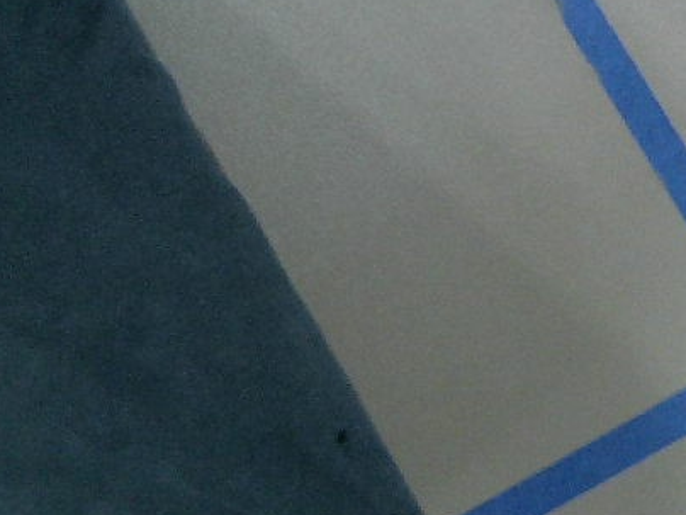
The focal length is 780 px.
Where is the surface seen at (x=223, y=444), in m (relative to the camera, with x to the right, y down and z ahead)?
(-0.027, 0.042, 0.184)

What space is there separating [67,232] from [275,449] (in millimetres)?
73

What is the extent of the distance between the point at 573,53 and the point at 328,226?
79 mm

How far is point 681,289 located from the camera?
0.198 metres

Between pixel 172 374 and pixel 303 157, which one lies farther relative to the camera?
pixel 303 157

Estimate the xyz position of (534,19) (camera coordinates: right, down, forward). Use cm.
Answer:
(5.1, -6.3, 20.2)

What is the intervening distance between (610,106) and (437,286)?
0.065 metres

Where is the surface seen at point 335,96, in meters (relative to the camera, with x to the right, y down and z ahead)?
(-0.002, -0.043, 0.208)

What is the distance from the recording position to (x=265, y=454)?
18.2cm

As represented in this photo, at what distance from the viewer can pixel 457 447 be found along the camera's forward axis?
0.205 meters

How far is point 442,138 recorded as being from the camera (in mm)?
205

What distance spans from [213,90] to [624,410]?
0.447 ft

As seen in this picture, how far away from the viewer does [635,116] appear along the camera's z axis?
19.9cm

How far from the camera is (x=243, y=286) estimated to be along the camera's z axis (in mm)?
191

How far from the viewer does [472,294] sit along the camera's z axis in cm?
20.4

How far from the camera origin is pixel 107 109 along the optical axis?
197mm

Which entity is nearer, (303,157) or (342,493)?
(342,493)

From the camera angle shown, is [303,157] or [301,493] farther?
[303,157]

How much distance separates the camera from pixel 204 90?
21.2 cm

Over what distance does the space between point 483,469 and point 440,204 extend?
6.9 cm
